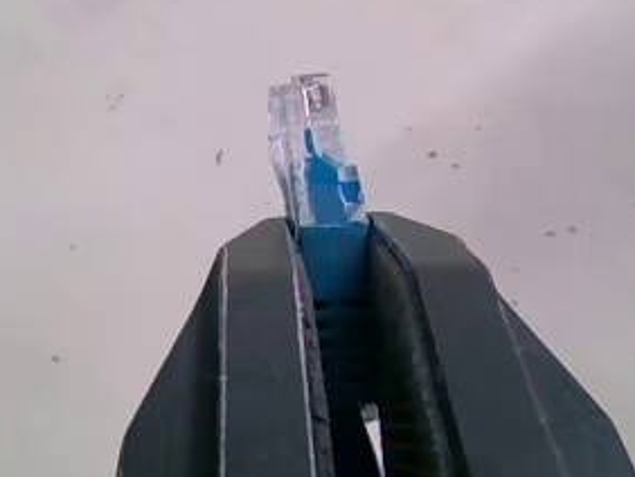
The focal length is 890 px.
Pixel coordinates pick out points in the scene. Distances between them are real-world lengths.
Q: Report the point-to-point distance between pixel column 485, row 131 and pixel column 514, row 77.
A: Just about 1.5 cm.
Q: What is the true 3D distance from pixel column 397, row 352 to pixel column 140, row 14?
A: It comes to 17.9 cm.
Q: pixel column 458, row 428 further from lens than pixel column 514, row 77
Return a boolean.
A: False
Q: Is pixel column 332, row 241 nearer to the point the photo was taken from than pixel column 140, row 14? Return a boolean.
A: True
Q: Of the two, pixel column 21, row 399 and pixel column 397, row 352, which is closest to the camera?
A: Pixel column 397, row 352 is closer to the camera.
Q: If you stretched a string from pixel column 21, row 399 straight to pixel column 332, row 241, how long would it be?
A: Roughly 12.2 cm in a straight line.
